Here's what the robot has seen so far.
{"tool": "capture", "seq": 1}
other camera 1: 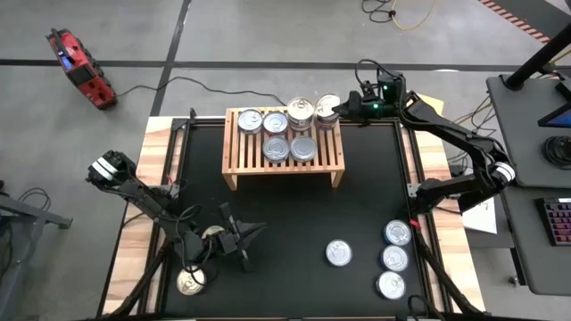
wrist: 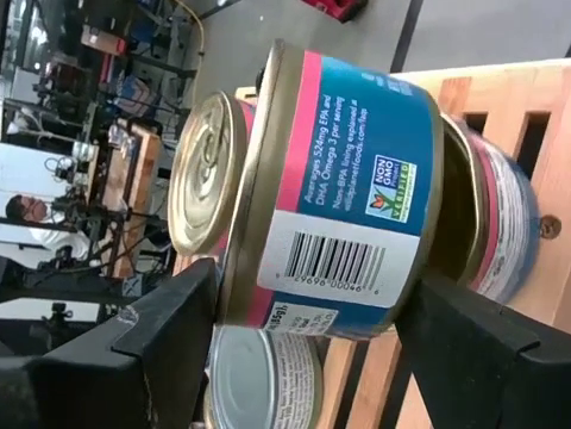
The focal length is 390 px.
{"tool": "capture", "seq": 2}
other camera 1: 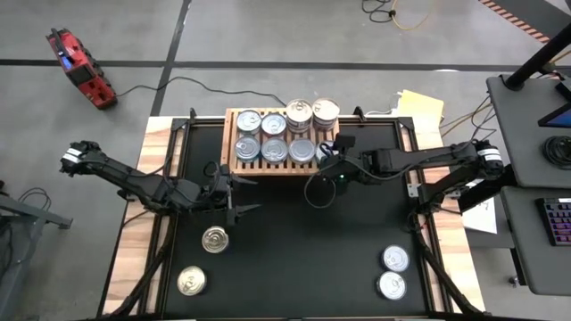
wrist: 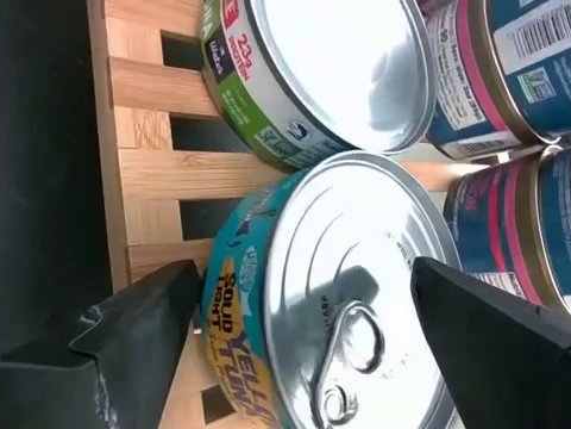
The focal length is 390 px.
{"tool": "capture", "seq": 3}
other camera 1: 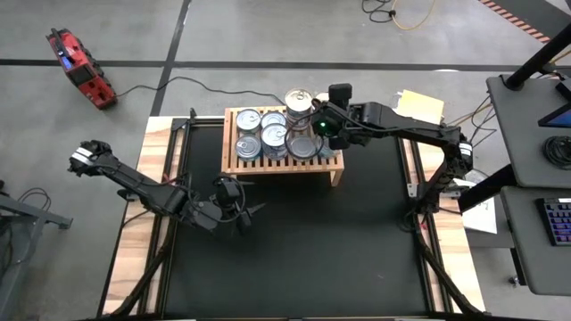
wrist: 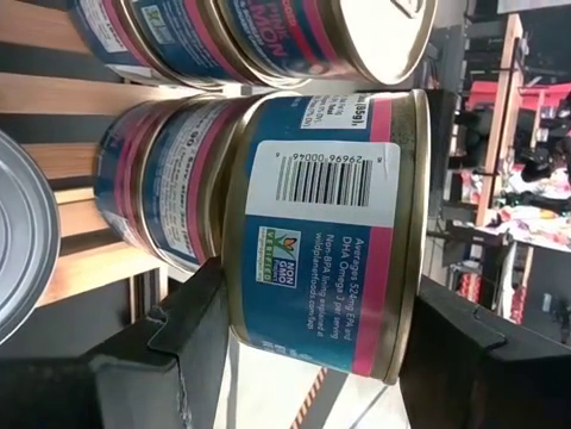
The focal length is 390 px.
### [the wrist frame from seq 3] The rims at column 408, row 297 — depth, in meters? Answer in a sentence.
From the look of it, the rims at column 408, row 297 are 0.08 m from the camera.

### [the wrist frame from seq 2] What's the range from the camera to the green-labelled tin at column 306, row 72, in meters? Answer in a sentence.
The range from the camera to the green-labelled tin at column 306, row 72 is 0.11 m.

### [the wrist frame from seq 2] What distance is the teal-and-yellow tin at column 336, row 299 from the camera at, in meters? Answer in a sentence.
The picture puts the teal-and-yellow tin at column 336, row 299 at a depth of 0.10 m.

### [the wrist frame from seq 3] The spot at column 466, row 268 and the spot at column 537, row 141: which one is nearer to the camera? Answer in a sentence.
The nearer to the camera, of the spot at column 466, row 268 and the spot at column 537, row 141, is the spot at column 537, row 141.

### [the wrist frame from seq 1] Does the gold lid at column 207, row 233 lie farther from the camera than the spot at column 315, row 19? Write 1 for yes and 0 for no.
0

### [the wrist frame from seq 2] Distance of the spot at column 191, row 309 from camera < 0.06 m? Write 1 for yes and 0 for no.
0

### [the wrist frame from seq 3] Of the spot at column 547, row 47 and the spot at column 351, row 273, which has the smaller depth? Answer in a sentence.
Between the spot at column 547, row 47 and the spot at column 351, row 273, the one more in the foreground is the spot at column 351, row 273.

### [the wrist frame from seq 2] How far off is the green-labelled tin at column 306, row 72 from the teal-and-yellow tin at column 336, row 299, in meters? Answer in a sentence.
The distance separating the teal-and-yellow tin at column 336, row 299 and the green-labelled tin at column 306, row 72 is roughly 0.06 m.

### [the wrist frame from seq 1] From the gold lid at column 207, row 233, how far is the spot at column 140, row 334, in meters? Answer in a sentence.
The segment joining the gold lid at column 207, row 233 and the spot at column 140, row 334 has a length of 0.11 m.

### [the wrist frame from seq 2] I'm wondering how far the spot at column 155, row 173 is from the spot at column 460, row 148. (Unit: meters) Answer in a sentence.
Going straight from the spot at column 460, row 148 to the spot at column 155, row 173 covers 0.15 m.

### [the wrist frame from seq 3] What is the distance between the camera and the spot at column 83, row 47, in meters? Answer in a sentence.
The spot at column 83, row 47 is at a depth of 0.16 m.

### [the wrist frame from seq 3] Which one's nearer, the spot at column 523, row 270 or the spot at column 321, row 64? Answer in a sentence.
In the comparison between the spot at column 523, row 270 and the spot at column 321, row 64, the closer to the camera is the spot at column 321, row 64.

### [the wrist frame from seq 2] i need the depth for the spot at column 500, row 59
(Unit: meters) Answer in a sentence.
The spot at column 500, row 59 appears at a camera distance of 0.17 m.

